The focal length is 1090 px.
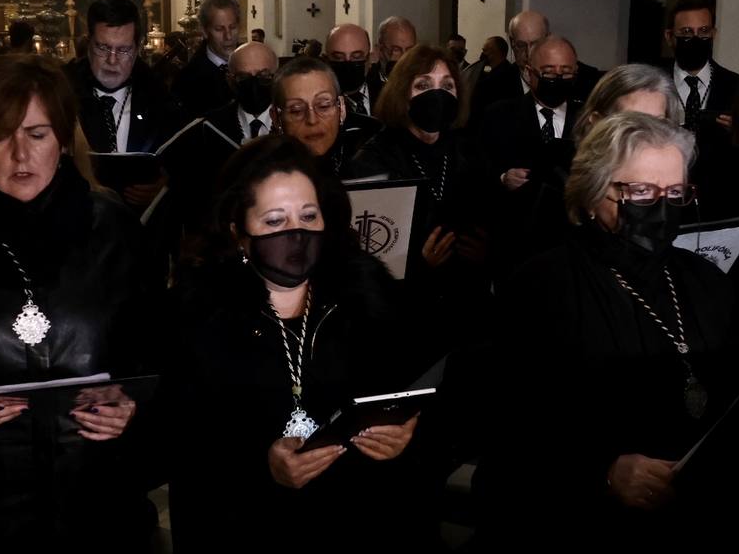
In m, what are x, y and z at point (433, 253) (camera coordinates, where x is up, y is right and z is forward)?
(0.09, 0.24, 4.13)

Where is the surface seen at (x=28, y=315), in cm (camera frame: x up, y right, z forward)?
(-9, -82, 262)

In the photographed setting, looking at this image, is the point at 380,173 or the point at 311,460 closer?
the point at 311,460

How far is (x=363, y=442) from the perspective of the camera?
2425mm

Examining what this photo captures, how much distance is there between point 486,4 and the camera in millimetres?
10967

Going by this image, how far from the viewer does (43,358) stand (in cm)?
263

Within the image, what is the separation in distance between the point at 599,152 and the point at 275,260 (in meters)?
0.86

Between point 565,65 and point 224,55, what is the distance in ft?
8.46

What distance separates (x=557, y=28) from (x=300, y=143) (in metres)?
8.02

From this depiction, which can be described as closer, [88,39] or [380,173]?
[380,173]

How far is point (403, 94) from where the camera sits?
4.51 meters

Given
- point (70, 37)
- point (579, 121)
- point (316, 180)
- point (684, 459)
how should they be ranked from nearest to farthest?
point (684, 459), point (316, 180), point (579, 121), point (70, 37)

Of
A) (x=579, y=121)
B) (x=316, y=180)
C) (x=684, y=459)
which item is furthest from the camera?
(x=579, y=121)

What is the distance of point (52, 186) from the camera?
8.79ft

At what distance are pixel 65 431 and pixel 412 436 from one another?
2.81 ft

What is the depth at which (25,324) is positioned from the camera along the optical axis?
103 inches

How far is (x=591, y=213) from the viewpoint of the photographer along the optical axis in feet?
9.18

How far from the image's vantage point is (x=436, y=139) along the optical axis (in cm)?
457

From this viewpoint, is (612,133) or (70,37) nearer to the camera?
(612,133)

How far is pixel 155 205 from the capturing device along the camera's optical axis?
4.10 meters

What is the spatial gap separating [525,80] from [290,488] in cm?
465

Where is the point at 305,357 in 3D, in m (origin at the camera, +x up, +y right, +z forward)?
(-0.20, -0.16, 2.64)

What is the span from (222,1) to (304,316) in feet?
15.6
